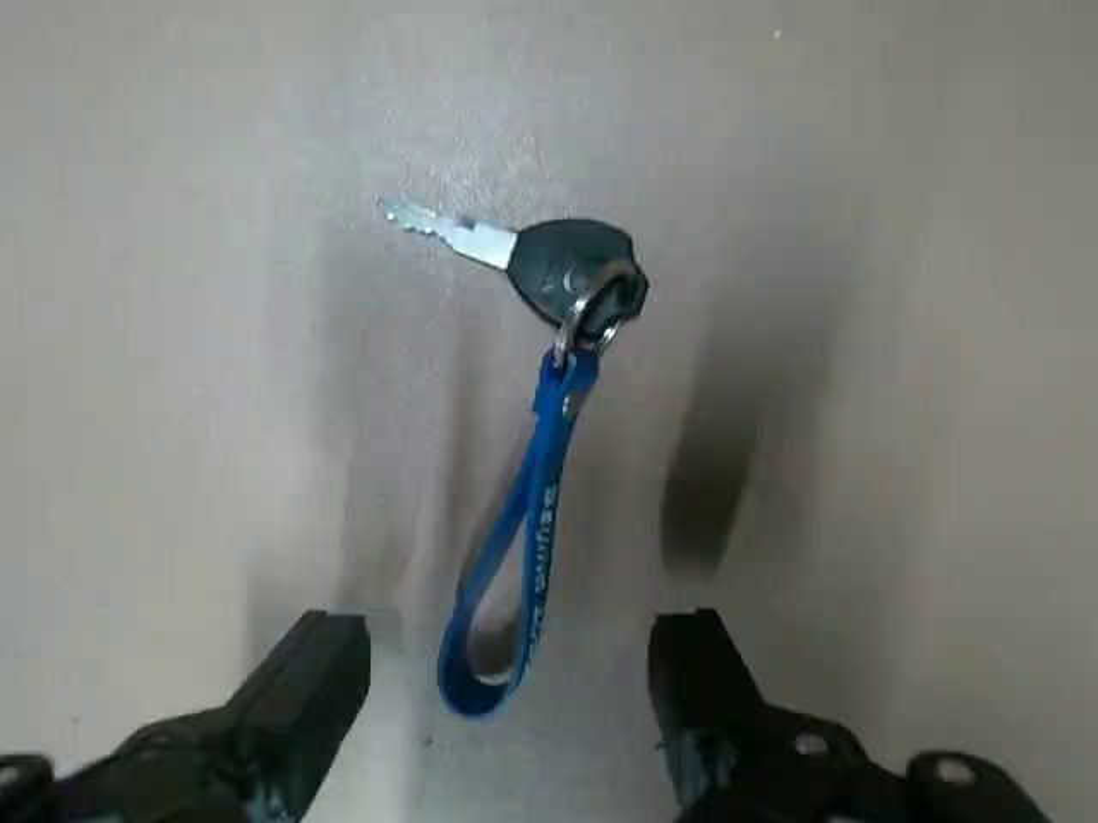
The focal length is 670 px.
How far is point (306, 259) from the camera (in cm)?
16.0
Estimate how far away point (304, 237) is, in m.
0.159
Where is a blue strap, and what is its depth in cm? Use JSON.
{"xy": [561, 386], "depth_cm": 15.7}
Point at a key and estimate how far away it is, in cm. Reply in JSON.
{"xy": [551, 258], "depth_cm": 15.7}
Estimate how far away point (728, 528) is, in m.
0.174
